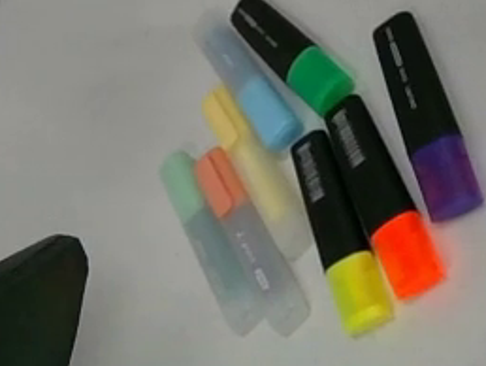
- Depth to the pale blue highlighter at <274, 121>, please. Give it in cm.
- It's 40 cm away.
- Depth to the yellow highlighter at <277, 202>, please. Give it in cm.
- It's 39 cm away.
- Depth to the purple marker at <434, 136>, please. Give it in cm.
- It's 33 cm away.
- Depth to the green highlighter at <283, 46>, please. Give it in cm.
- It's 40 cm away.
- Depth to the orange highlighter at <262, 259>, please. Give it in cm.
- It's 39 cm away.
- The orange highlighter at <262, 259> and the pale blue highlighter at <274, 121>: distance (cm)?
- Best guess: 7 cm.
